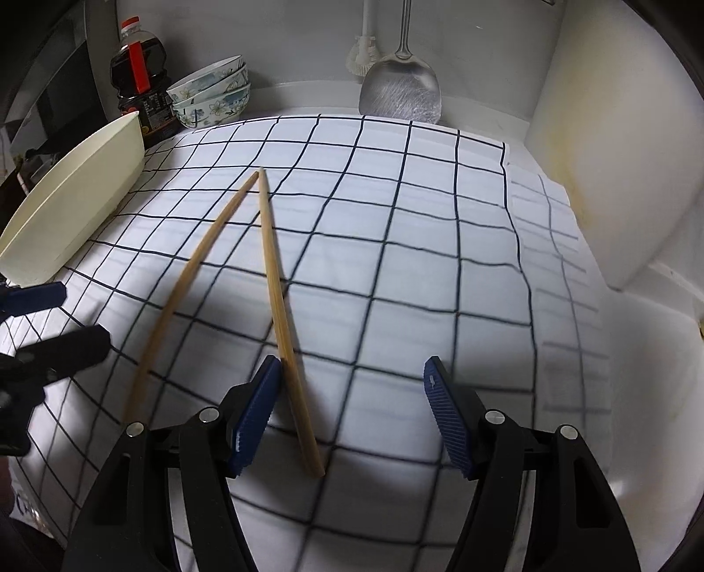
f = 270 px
Q: the depth at the point at 529,130? In centimeters, please.
A: 27.0 cm
Q: Could you estimate how far the point at 494,445 is from the camera? In centimeters, please.
A: 6.0 cm
Q: closer one? the point at 357,176 / the point at 326,453
A: the point at 326,453
Q: What distance separates the point at 548,376 from the camera? In centimeters, please.
A: 11.7 cm
